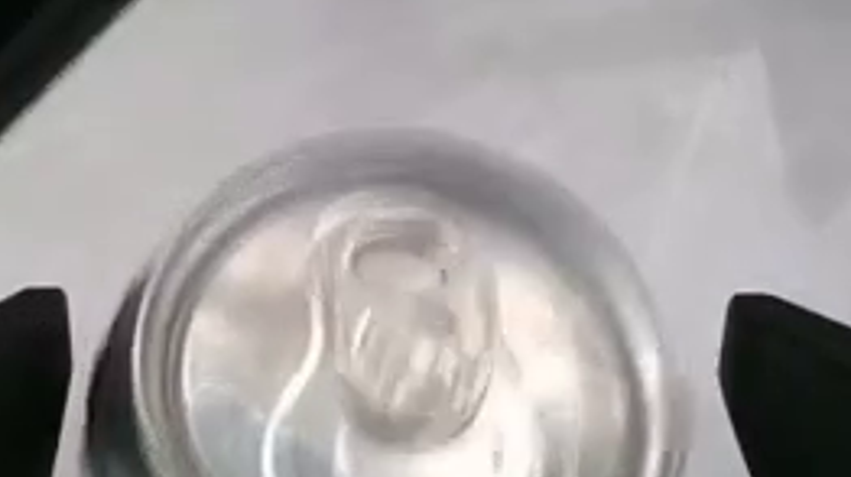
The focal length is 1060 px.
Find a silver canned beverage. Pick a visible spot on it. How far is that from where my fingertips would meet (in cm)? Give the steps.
Where the fingertips would meet: pixel (408, 338), depth ≈ 10.9 cm
Silver canned beverage: pixel (381, 439), depth ≈ 9.7 cm
Ahead = object depth − fingertip depth = 9.7 − 10.9 = -1.2 cm
Right of the fingertips ≈ -0.4 cm
Down from the fingertips ≈ 0.7 cm
Distance = √(ahead² + right² + down²) = √((-1.2)² + (-0.4)² + 0.7²) = 1.4 cm
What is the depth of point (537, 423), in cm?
10.1
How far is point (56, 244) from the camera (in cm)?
24.6
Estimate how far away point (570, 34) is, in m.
0.30
